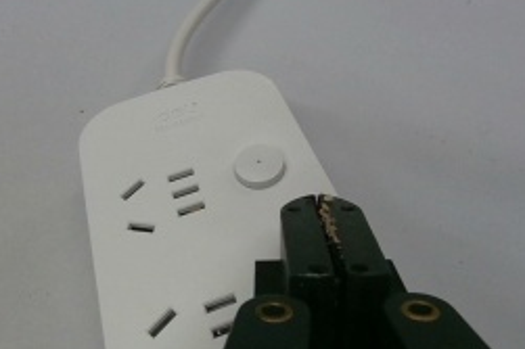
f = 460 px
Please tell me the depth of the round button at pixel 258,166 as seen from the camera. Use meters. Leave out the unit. 0.129
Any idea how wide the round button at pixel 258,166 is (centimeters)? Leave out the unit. 1.4
